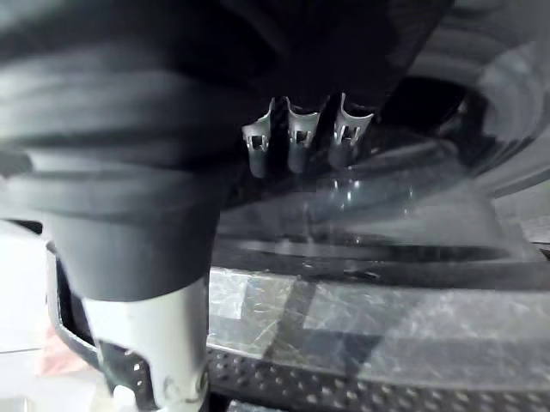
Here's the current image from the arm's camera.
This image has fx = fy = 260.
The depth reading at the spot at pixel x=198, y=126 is 0.045m.
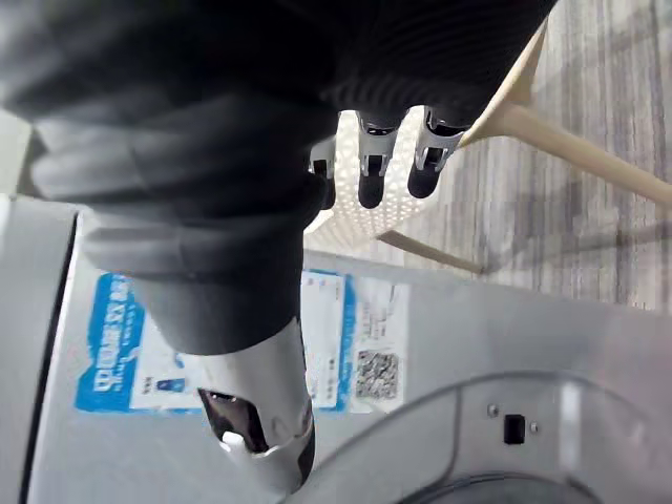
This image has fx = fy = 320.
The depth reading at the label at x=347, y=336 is 0.170m.
